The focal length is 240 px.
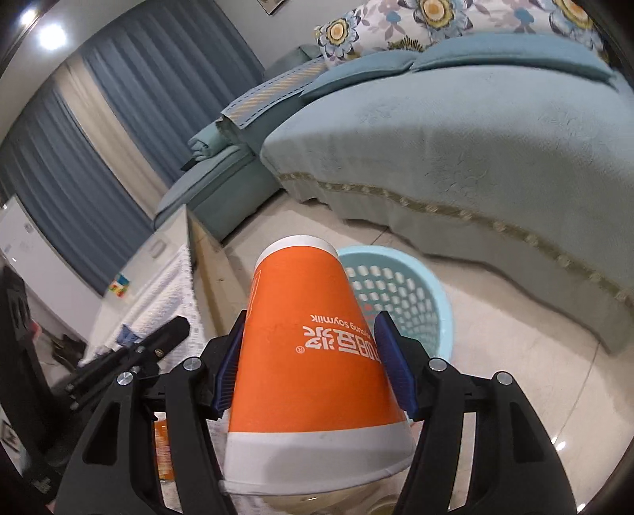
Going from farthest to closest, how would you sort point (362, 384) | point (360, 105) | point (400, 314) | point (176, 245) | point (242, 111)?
point (242, 111) → point (176, 245) → point (360, 105) → point (400, 314) → point (362, 384)

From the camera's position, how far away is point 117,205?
1744 mm

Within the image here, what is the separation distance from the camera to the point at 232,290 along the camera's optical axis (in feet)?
2.411

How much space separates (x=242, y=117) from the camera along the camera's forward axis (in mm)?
1019

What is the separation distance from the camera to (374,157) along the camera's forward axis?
55.3 centimetres

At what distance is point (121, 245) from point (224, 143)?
1568 mm

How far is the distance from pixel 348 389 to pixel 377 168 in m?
0.597

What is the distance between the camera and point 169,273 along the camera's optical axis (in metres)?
0.509

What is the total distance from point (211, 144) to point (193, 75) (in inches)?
46.75

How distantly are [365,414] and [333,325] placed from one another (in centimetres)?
3.5

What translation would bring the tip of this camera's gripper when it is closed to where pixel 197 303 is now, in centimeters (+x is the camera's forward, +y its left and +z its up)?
(22.2, 19.0, -3.6)

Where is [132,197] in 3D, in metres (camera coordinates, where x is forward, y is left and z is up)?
(1.810, 1.767, 0.574)

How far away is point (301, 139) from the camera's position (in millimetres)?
761

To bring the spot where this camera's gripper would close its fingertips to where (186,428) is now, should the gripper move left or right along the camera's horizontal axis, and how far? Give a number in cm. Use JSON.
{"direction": "left", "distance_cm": 3.5}

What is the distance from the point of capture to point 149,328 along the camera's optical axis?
1.232ft

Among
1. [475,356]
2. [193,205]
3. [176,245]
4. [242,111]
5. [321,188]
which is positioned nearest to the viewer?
[475,356]

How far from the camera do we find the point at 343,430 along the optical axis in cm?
5.4

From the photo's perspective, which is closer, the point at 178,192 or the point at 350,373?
the point at 350,373

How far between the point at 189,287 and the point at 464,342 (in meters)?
0.589

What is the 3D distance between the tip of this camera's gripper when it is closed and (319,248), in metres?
0.041

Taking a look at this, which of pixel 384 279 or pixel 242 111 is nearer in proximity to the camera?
pixel 384 279

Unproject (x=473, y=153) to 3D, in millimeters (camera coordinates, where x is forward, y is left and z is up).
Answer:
(329, -271, 180)

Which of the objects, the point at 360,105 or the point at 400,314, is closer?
the point at 400,314

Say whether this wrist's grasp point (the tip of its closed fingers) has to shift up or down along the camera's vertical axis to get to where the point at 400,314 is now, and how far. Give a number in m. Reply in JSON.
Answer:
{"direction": "down", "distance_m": 0.059}

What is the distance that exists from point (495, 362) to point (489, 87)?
0.578 m

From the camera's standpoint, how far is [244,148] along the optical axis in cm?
125.9

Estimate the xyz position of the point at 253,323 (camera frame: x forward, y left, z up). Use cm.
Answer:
(9.2, 2.5, -2.6)
